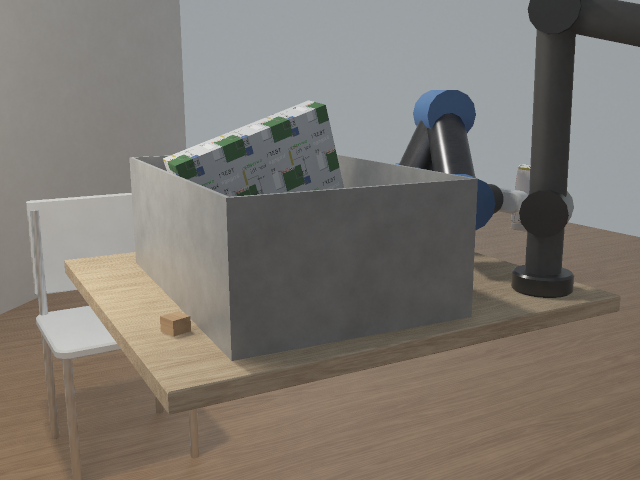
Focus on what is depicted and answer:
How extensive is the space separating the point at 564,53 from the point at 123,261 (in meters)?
0.945

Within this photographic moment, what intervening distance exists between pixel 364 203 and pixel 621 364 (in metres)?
2.549

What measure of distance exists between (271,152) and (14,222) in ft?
10.246

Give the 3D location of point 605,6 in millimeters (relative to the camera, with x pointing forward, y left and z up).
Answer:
(1078, -445, 364)

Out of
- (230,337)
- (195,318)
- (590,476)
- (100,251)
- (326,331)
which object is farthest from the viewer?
(100,251)

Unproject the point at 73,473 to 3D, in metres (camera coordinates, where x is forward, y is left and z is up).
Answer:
(2.116, 0.755, -0.715)

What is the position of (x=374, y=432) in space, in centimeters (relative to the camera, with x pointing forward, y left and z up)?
(248.5, -19.6, -69.2)

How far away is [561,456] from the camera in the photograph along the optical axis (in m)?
2.318

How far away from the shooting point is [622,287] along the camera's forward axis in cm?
426.9

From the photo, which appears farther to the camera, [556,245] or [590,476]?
[590,476]

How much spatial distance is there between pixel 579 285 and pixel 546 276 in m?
0.110

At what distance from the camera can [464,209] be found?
104.8 cm

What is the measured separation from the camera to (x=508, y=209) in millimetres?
1439

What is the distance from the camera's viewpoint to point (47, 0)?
4066mm

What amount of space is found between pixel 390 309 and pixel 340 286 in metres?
0.096

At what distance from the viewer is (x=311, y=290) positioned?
0.956 meters

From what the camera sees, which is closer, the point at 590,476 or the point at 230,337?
the point at 230,337

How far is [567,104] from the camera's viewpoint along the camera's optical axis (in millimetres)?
1146

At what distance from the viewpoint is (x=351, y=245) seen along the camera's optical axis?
0.971m

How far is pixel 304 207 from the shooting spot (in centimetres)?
92.6

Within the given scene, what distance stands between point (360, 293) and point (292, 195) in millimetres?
183

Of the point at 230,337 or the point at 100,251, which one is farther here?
the point at 100,251

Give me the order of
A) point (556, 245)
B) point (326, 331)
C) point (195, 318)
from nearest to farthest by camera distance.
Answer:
point (326, 331)
point (195, 318)
point (556, 245)
